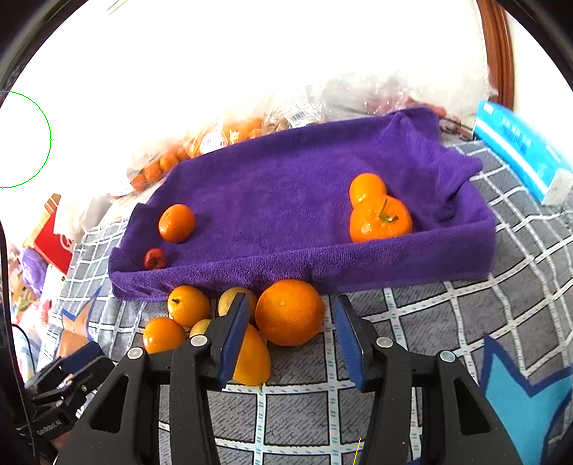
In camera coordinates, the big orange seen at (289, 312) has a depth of 11.2 cm.
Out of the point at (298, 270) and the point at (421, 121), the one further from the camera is the point at (421, 121).
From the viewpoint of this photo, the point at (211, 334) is 8.0 cm away.
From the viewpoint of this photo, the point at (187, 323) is 13.2 cm away.
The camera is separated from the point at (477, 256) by 10.5 cm.
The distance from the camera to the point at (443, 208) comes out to 14.7 cm.
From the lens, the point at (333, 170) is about 22.4 cm away.
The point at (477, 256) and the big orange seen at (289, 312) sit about 12.5 cm from each other.
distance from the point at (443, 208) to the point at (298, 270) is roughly 12.9 cm
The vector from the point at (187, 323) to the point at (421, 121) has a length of 33.3 cm.
